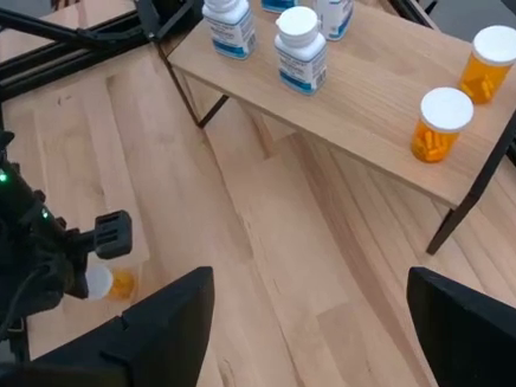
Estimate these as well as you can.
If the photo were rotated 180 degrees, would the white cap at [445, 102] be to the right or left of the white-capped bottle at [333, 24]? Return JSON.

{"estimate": "left"}

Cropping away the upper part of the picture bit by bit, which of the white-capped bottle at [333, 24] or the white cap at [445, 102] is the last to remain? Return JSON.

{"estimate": "the white cap"}

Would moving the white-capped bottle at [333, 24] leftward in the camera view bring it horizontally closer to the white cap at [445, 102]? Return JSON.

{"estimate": "no"}

